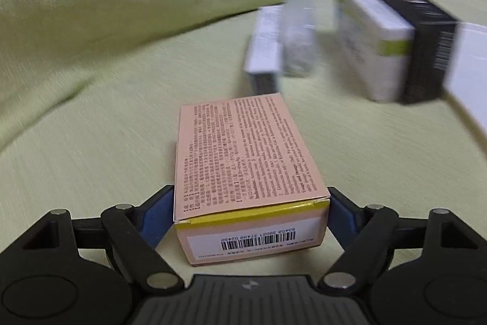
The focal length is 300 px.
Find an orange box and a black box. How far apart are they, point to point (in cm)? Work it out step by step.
Orange box: at (251, 194), depth ≈ 12.9 cm
Black box: at (433, 25), depth ≈ 19.2 cm
Gap across the image ≈ 17.2 cm
Depth gap = 19.2 - 12.9 = 6.3 cm
Distance = sqrt(gap across the image^2 + depth gap^2) = sqrt(17.2^2 + 6.3^2) = 18.3 cm
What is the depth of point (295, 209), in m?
0.123
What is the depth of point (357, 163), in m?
0.206
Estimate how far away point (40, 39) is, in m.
0.239
